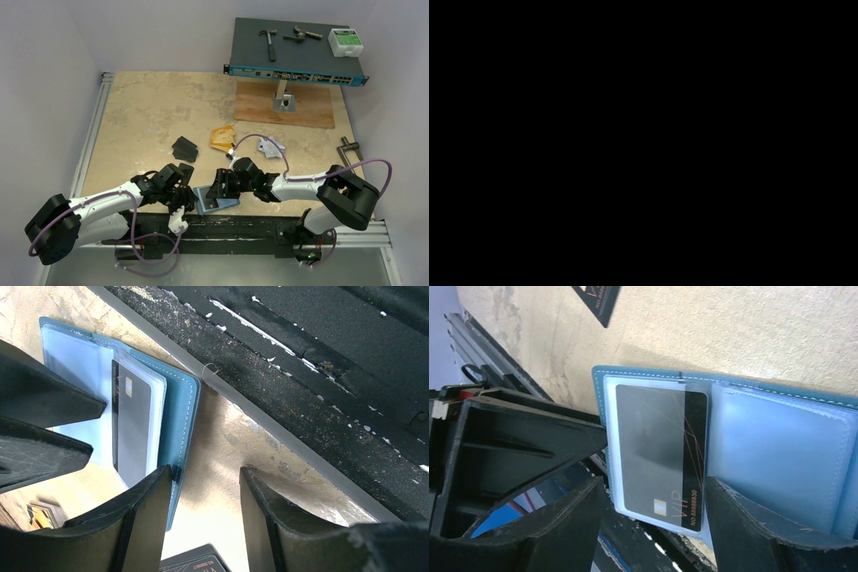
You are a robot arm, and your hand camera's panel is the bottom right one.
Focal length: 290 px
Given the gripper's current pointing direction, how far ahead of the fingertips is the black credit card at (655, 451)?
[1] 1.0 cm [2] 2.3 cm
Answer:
[2]
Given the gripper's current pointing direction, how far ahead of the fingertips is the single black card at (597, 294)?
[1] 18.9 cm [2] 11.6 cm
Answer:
[2]
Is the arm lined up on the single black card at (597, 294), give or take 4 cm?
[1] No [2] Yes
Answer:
[1]
